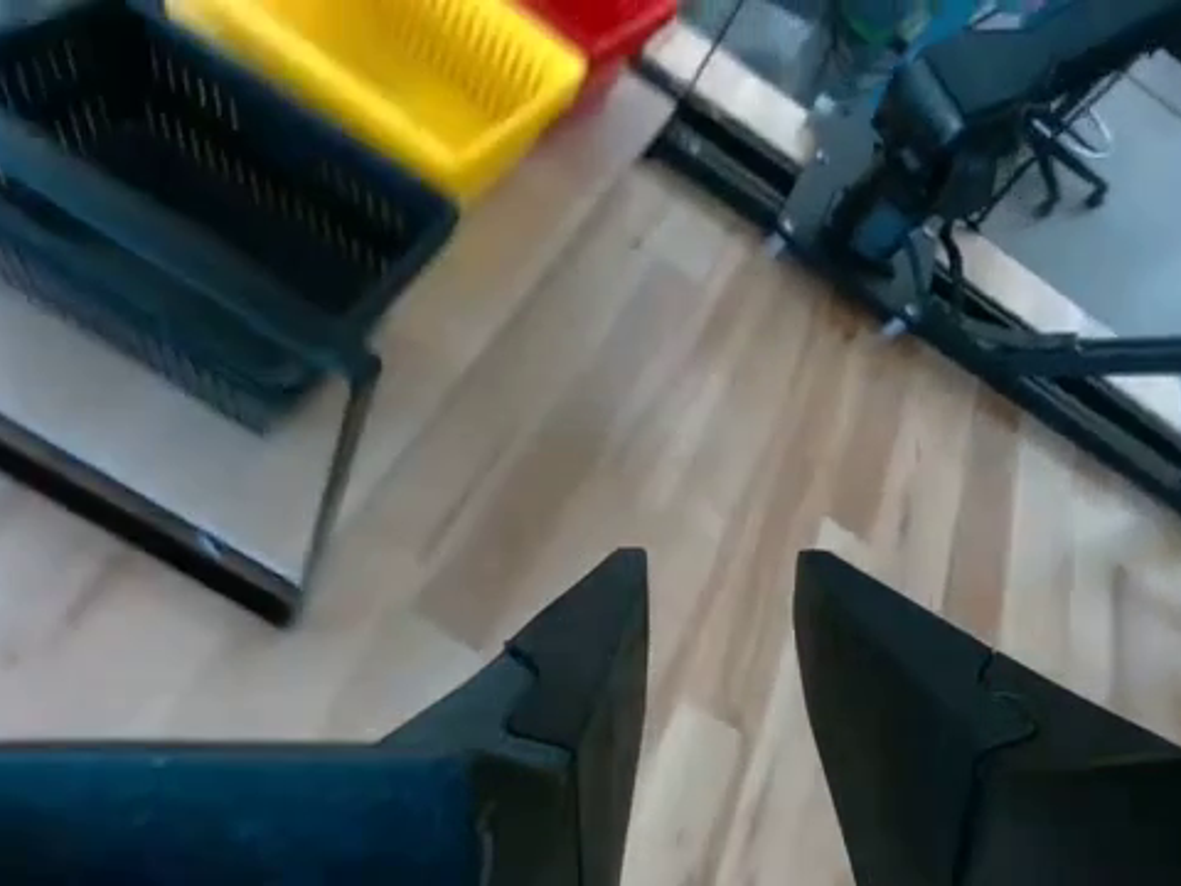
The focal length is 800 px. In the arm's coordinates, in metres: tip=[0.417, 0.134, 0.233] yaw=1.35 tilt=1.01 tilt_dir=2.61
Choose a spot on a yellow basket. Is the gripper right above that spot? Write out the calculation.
Yellow basket: at (446, 77)
Spot straight below the gripper: (404, 836)
Error right in the image ~ -0.052 m (as if seen from straight overhead; perspective puts the point's pixel right of the landing spot)
Error up in the image ~ 0.330 m
Image right, in the arm's axes = (cos(yaw), sin(yaw)) = (cos(1.35), sin(1.35)) = (0.219, 0.976)
Image up, in the arm's axes = (-sin(yaw), cos(yaw)) = (-0.976, 0.219)
Move = error right * image right + error up * image up = -0.052 * (0.219, 0.976) + 0.330 * (-0.976, 0.219) = (-0.333, 0.022) m
Goal = tip + move = (0.417, 0.134) + (-0.333, 0.022) = (0.084, 0.156) m
Length of the move = sqrt((-0.333)**2 + 0.022**2) = 0.334 m
Lined up (within 0.02 m)? 0.334 >= 0.02, so no
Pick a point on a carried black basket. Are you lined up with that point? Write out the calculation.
Carried black basket: at (151, 143)
Spot straight below the gripper: (404, 836)
Error right in the image ~ -0.156 m
Error up in the image ~ 0.240 m
Image right, in the arm's axes = (cos(yaw), sin(yaw)) = (cos(1.35), sin(1.35)) = (0.219, 0.976)
Image up, in the arm's axes = (-sin(yaw), cos(yaw)) = (-0.976, 0.219)
Move = error right * image right + error up * image up = -0.156 * (0.219, 0.976) + 0.240 * (-0.976, 0.219) = (-0.268, -0.100) m
Goal = tip + move = (0.417, 0.134) + (-0.268, -0.100) = (0.149, 0.034) m
Length of the move = sqrt((-0.268)**2 + (-0.100)**2) = 0.286 m
Lined up (within 0.02 m)? 0.286 >= 0.02, so no
